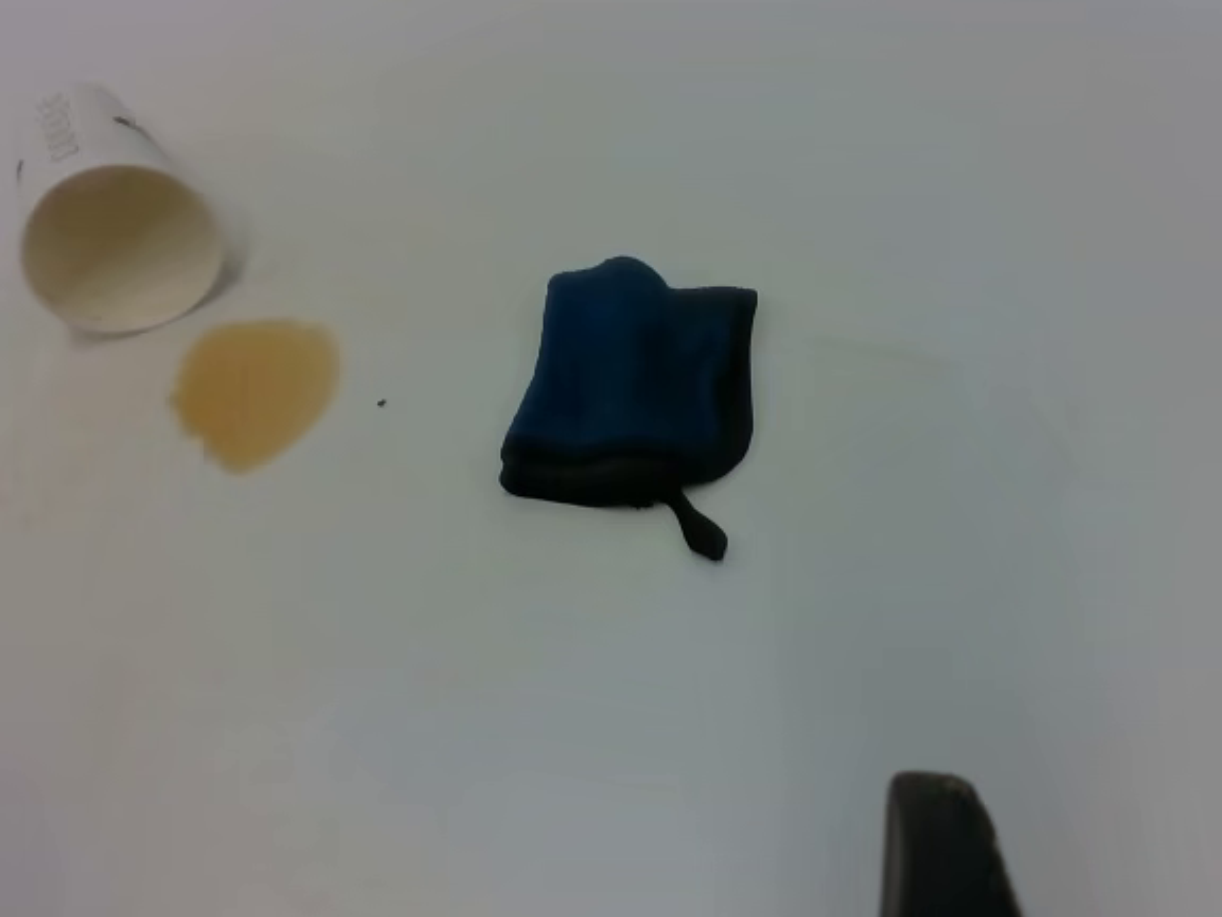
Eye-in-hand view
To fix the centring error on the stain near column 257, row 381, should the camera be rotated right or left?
left
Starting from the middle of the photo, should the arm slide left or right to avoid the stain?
right
